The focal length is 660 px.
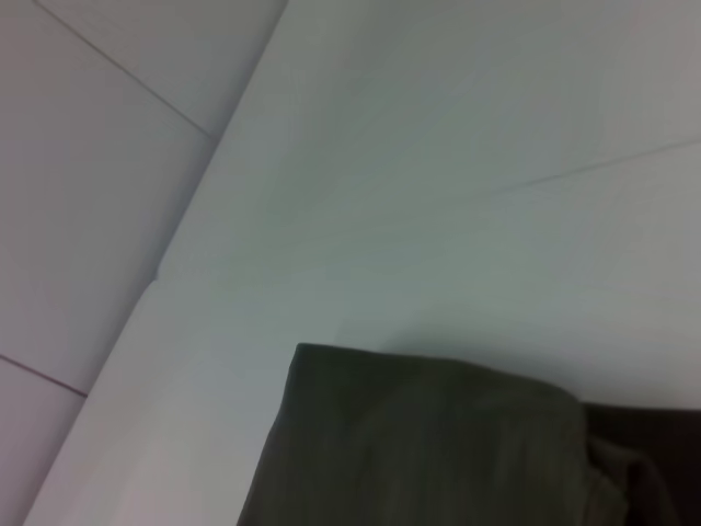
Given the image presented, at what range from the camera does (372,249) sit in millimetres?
504

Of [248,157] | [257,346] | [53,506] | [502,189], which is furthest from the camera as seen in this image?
[248,157]

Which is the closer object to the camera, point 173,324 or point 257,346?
point 257,346

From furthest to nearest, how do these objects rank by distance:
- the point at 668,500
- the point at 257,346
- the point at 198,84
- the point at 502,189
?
the point at 198,84 > the point at 257,346 > the point at 502,189 > the point at 668,500

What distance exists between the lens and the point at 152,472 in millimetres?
568

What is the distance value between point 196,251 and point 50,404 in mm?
245

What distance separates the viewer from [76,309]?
0.806 m

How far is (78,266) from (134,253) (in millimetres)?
73

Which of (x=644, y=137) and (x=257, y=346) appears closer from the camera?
(x=644, y=137)

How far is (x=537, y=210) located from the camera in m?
0.396

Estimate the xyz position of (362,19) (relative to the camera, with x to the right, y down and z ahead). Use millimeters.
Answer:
(6, -291, 785)

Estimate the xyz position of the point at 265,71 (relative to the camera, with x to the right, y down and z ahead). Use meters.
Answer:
(-0.130, -0.279, 0.953)

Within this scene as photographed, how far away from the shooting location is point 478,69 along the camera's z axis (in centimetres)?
53.4

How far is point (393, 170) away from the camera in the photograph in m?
0.545

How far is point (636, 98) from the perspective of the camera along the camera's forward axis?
0.388 meters

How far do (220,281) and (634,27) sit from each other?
17.25 inches

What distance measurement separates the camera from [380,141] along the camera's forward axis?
58.7 centimetres

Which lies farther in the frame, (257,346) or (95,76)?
(95,76)

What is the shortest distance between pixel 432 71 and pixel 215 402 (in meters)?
0.341

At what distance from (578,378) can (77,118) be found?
72.5cm

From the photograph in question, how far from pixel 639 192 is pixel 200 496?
1.201 ft

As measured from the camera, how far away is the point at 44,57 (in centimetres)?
80.9

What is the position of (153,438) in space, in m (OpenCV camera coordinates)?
(-0.182, 0.155, 0.600)
